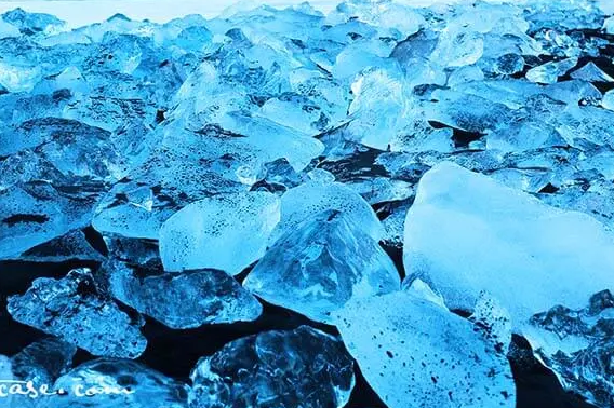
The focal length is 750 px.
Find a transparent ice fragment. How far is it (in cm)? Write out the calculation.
Position in the image: (79, 315)
Endpoints: (11, 296), (145, 342)
Span in pixels = √((145 - 11)² + (342 - 296)²) = 142 px
Physical span ≈ 26.3 cm
Distance = focal length · physical span / span in pixels = 750 · 26.3 / 142 = 138.9 cm
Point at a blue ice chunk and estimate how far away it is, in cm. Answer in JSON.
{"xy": [514, 248], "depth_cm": 155.7}
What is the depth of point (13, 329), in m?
1.380
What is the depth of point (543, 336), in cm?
138.4
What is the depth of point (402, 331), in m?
1.333
